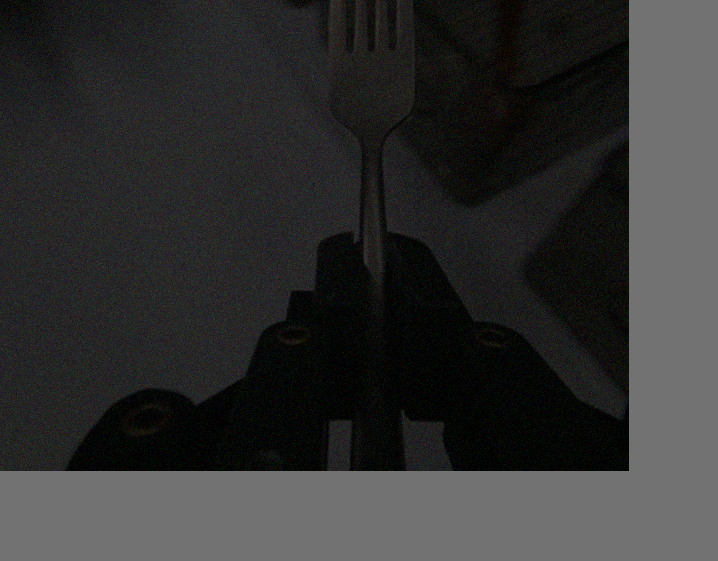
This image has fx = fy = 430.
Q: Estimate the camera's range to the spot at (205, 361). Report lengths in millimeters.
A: 183
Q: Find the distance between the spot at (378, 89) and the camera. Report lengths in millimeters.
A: 133
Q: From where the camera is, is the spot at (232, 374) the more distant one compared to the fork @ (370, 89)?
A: Yes
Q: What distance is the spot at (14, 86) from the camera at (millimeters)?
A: 271
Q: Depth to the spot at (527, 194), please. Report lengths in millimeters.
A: 206
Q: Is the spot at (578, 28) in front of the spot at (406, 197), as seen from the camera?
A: No
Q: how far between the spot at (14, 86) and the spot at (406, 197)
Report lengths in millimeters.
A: 252
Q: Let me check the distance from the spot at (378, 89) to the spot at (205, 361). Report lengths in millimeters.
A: 130
